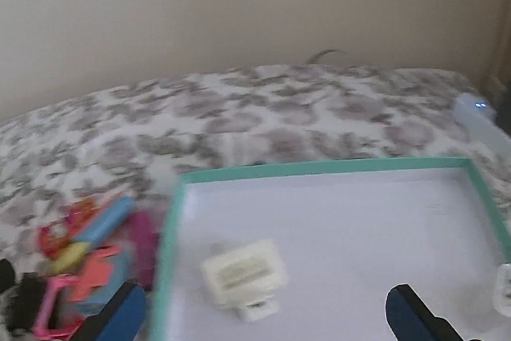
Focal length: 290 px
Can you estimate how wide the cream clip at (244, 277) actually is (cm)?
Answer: 5.6 cm
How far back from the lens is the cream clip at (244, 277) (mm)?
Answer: 197 mm
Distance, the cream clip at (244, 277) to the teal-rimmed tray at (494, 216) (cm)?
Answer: 23.4 cm
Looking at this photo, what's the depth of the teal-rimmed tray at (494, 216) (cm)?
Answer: 21.0 cm
